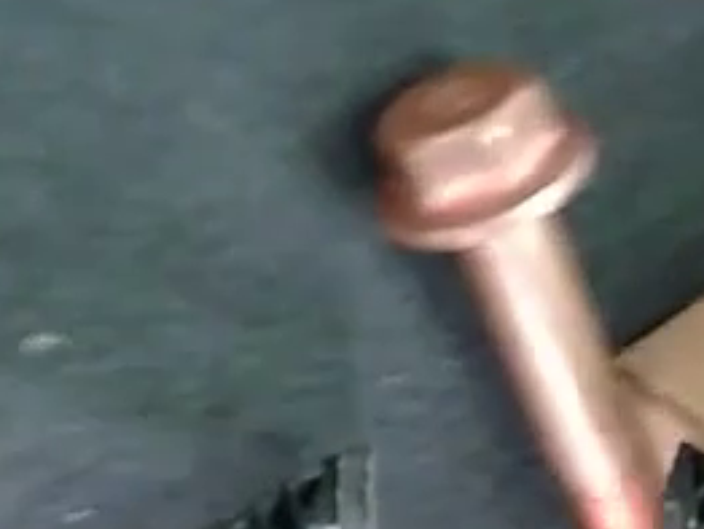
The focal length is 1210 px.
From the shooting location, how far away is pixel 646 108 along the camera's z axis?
144 millimetres

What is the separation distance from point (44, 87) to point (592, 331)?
0.065 metres

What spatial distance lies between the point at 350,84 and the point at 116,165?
26mm

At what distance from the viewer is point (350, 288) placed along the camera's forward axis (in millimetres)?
134

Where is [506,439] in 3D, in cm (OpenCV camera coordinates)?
(1.8, 2.1, 14.3)

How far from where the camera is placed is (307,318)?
0.437ft

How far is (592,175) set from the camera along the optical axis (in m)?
0.144

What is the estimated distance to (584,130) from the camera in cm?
14.3

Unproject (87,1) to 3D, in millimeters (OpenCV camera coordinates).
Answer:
(-25, -25, 124)

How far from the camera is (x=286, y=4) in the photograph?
12.8 centimetres

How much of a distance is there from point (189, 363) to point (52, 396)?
0.046 ft

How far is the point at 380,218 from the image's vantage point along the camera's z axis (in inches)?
5.24

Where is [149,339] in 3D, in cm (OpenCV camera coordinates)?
(-2.1, 0.8, 13.0)

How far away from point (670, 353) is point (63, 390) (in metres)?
0.070

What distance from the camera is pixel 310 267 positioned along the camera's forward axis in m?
0.133

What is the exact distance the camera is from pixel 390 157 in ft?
0.427

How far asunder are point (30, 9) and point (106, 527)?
53mm
